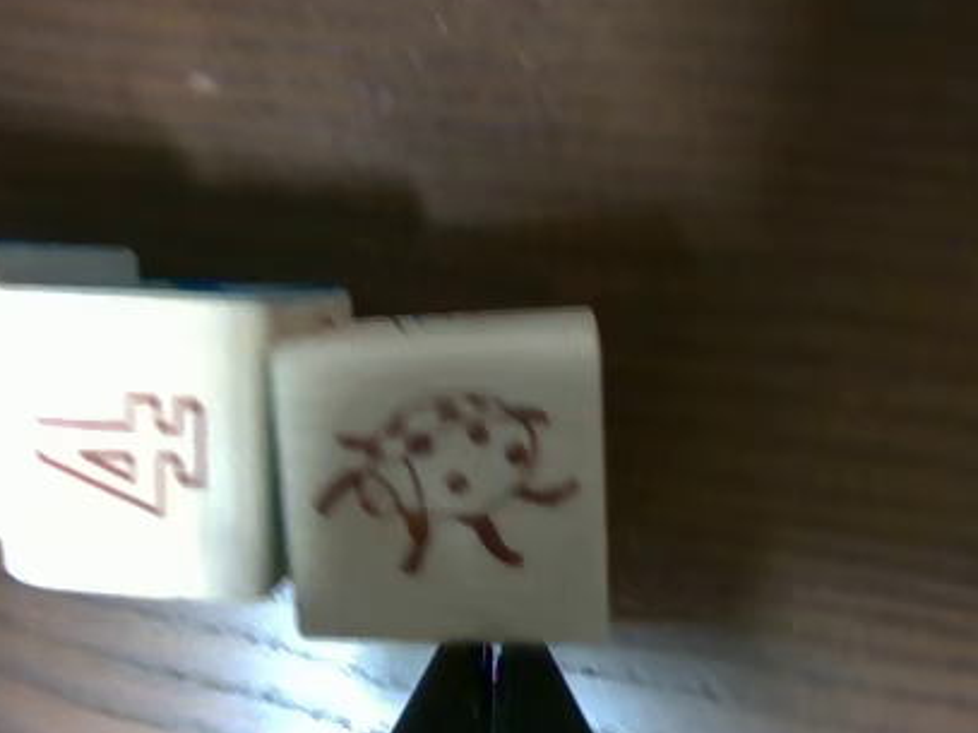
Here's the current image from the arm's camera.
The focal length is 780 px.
1. If this image were rotated a full 360 degrees, on which side of the pale block at (135,469) would the ladybird drawing at (450,460) be, left or right?
right
2. To push the ladybird drawing at (450,460) closer to the pale block at (135,469), which way in the camera image should the gripper shove it, right or left?
left
